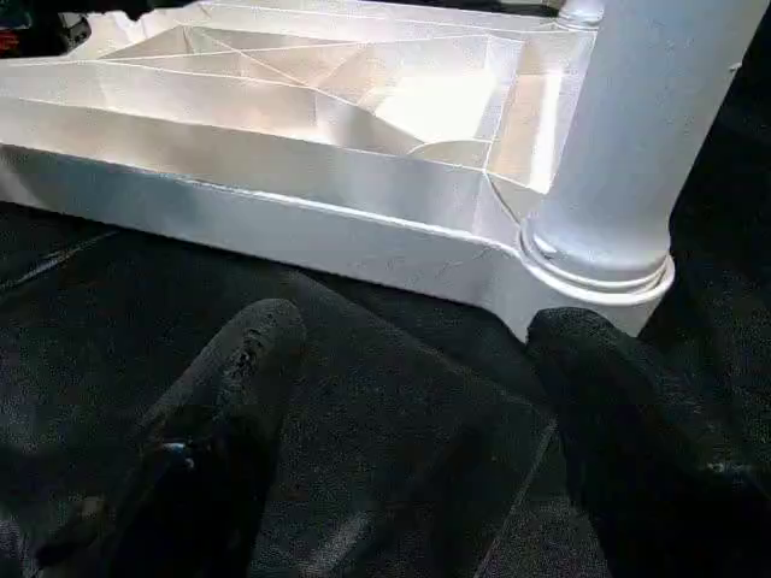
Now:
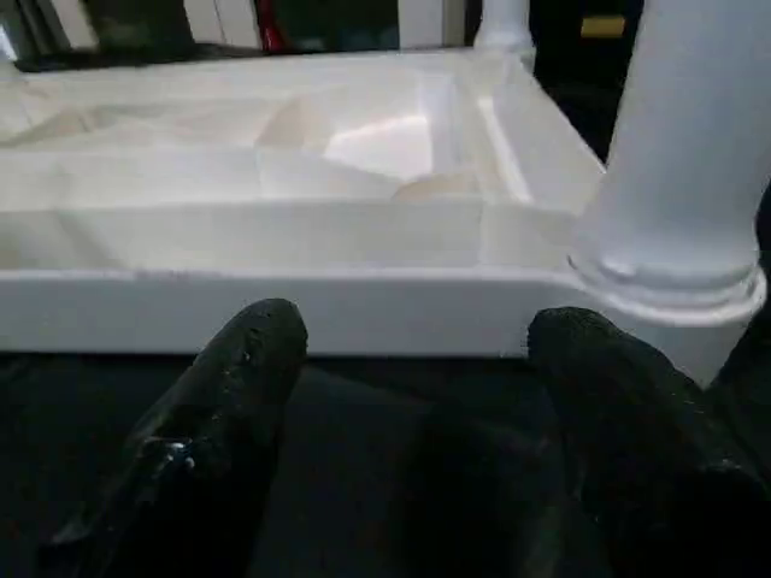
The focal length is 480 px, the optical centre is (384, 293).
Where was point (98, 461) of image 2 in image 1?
[146, 311]
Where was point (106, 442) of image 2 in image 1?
[154, 299]
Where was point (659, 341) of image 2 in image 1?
hidden
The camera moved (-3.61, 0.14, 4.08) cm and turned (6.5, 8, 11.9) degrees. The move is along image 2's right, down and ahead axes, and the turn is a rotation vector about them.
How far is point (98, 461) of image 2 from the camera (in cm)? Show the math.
Same point in image 1: (146, 311)
Lens distortion: small
With the camera's turn undone = (146, 311) rotated by (-6.5, -8, -11.9) degrees = (67, 431)
Disparity in x = 67 - 98 = -31 px
Pixels from centre = 67 - 384 = -317 px
Depth = (focal length * move right - pixels from centre * move ahead) / disparity = (480 * (-3.61) - (-317) * 4.08) / (-31) = (-1732.8 - (-1293.36)) / (-31) = -439.44 / (-31) = 14.2 cm
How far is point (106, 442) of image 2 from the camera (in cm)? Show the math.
Same point in image 1: (154, 299)
Lens distortion: small
With the camera's turn undone = (154, 299) rotated by (-6.5, -8, -11.9) degrees = (74, 416)
Disparity in x = 74 - 106 = -32 px
Pixels from centre = 74 - 384 = -310 px
Depth = (focal length * move right - pixels from centre * move ahead) / disparity = (480 * (-3.61) - (-310) * 4.08) / (-32) = (-1732.8 - (-1264.8)) / (-32) = -468 / (-32) = 14.6 cm
